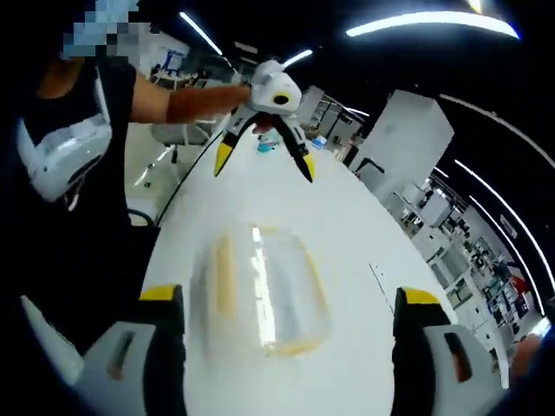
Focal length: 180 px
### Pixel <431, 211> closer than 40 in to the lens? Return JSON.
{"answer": false}

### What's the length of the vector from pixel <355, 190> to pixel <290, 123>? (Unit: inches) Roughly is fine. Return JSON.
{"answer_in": 38}

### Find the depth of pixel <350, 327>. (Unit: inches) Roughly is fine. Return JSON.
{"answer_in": 12}

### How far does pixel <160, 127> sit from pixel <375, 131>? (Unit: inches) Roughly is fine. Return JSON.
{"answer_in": 139}

